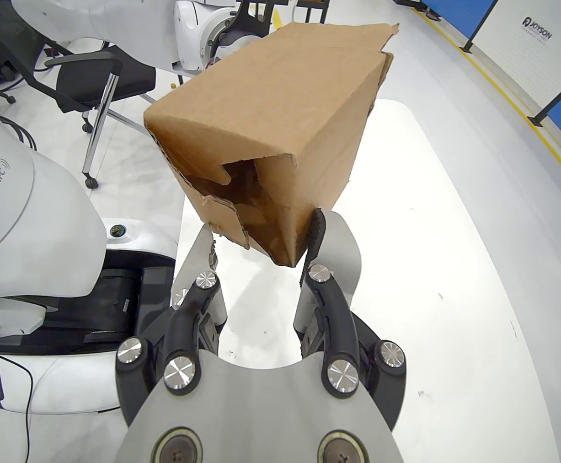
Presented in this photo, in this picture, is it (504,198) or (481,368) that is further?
(504,198)

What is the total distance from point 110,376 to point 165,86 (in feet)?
6.08

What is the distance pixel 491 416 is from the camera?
0.30 metres

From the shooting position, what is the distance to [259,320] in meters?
0.33

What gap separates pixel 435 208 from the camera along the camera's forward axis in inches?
18.42

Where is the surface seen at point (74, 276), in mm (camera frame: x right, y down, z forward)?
(-292, 65, 292)

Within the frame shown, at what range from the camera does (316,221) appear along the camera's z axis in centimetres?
11.4

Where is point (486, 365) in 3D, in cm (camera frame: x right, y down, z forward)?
(32.5, 21.2, 33.5)

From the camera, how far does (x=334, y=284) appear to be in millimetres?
79

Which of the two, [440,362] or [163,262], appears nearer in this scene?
[440,362]

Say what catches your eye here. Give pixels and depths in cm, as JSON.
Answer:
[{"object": "black chair", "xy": [101, 74], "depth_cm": 79.5}]

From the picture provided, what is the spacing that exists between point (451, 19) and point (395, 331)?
4.17 metres

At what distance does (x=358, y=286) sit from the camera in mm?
372

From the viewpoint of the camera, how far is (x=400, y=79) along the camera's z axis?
1.97 metres

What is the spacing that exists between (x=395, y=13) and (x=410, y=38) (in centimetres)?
85.2

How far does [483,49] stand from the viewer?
91.63 inches

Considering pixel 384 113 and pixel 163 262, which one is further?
pixel 163 262

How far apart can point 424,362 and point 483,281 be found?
8.03 inches
